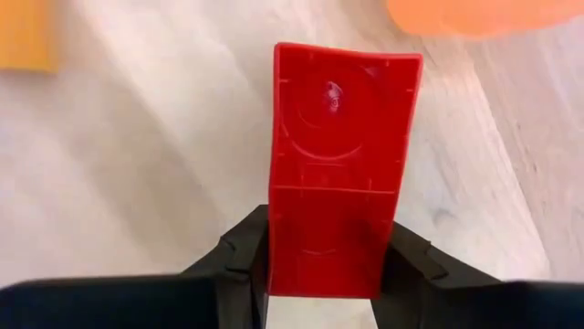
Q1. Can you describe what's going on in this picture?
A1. A dark gripper reaches in from the bottom of the view, with a glossy red block-like object between its fingers. Behind it is a pale, blurry surface with streaks of light and shadow. Parts of two orange items show near the top edge.

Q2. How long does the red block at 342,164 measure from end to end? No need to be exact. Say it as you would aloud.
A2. Six centimetres

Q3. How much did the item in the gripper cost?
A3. The photo can't show what it cost.

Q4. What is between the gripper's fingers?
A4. A glossy red block-like object

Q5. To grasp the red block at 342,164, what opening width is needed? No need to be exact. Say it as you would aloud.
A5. Three centimetres

